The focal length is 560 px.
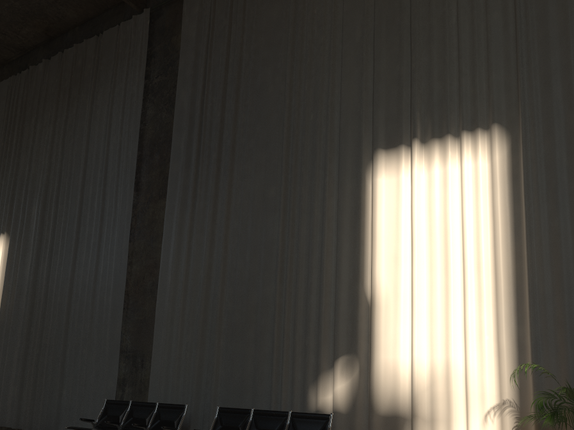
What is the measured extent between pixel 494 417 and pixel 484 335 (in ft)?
3.08

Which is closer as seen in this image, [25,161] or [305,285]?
[305,285]

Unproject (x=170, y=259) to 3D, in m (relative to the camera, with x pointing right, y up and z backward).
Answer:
(-2.04, -0.77, -9.84)

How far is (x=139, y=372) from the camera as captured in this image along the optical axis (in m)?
9.79

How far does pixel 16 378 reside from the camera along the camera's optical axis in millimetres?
11540

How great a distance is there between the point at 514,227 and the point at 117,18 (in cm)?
1009

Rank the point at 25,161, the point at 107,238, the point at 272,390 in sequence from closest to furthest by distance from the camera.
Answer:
the point at 272,390, the point at 107,238, the point at 25,161

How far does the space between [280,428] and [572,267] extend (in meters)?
3.89

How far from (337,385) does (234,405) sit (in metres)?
1.83

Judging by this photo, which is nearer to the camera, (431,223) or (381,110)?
(431,223)

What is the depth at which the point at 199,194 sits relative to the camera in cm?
983

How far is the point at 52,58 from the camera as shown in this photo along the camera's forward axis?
14.0 meters

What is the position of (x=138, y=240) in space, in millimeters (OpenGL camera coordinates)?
(-2824, -491, -10726)

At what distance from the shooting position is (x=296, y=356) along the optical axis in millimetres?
7832

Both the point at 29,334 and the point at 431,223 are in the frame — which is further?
the point at 29,334

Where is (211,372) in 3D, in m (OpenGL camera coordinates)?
(-1.20, -2.49, -8.66)

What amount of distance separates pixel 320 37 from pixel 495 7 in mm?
2702

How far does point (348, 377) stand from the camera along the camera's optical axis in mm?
7318

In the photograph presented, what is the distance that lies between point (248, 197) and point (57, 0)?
24.3ft

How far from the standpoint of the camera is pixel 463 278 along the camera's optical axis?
686cm

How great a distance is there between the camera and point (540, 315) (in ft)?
20.4

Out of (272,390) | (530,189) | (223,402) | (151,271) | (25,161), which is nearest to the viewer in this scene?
(530,189)

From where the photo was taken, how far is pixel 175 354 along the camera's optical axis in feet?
29.8
